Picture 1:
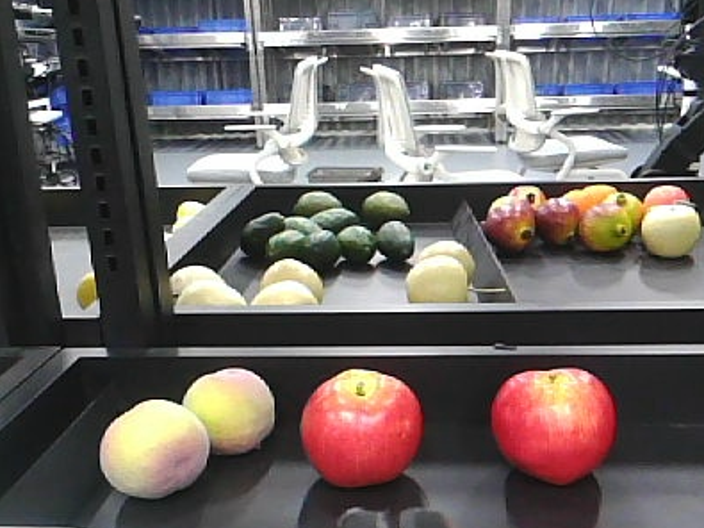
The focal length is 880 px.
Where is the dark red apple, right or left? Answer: right
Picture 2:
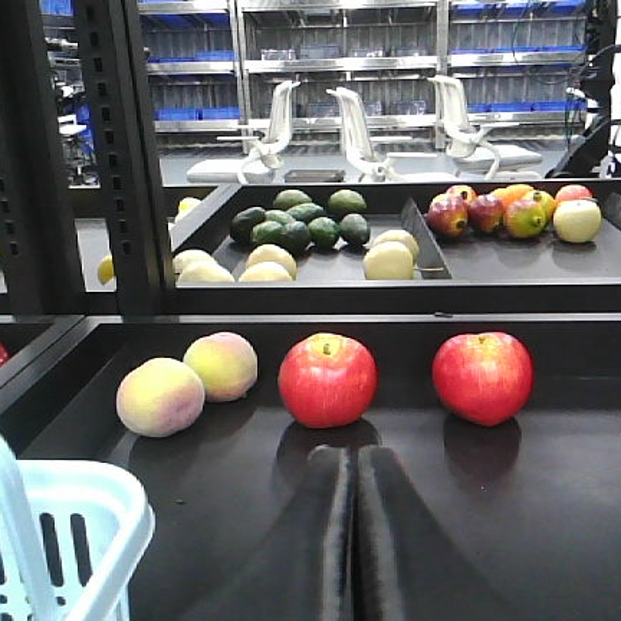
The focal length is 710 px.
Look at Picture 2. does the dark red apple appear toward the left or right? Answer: right
